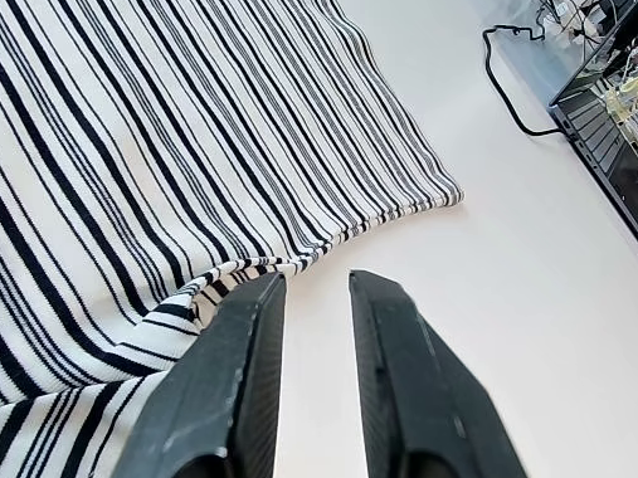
Query: Looking at this photo, is pixel 238,311 farther from the camera than pixel 264,32?
Result: no
Query: Looking at this photo, is pixel 472,379 farther from the camera than pixel 276,305?
Result: no
Query: Looking at this photo, is pixel 271,311 farther from the camera than pixel 516,92?
Result: no
Query: what is distance of pixel 263,253 to the camera
Result: 7.0 inches
